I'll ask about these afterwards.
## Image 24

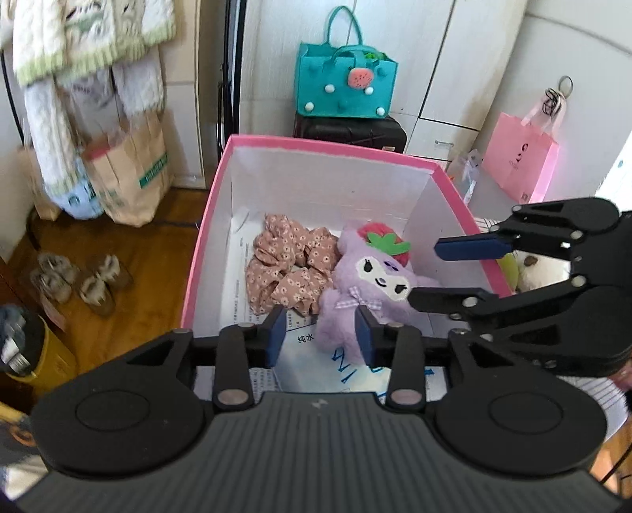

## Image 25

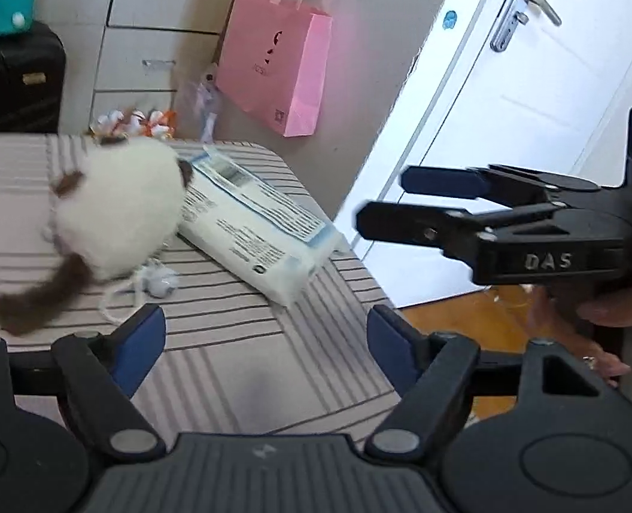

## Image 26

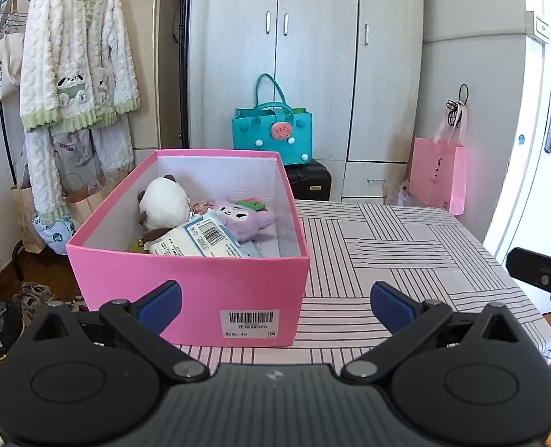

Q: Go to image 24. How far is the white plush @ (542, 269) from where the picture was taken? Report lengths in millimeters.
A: 292
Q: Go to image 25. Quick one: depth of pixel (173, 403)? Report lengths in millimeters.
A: 209
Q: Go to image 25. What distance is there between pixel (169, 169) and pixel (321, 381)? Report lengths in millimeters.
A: 151
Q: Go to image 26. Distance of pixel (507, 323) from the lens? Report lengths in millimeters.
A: 66
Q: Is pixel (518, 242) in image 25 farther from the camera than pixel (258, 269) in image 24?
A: No
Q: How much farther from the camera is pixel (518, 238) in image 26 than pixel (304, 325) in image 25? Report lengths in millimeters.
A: 537
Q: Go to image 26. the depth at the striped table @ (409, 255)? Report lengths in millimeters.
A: 424
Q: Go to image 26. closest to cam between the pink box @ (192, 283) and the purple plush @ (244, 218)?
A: pink box
